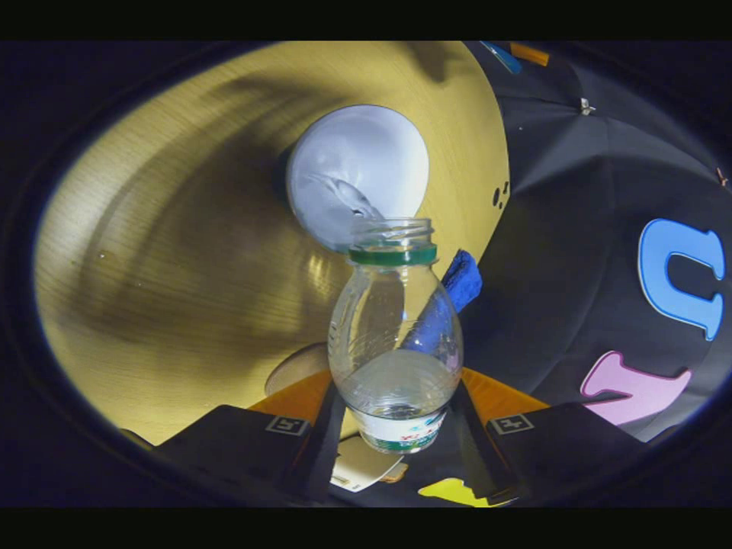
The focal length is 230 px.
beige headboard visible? No
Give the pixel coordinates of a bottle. <395, 343>
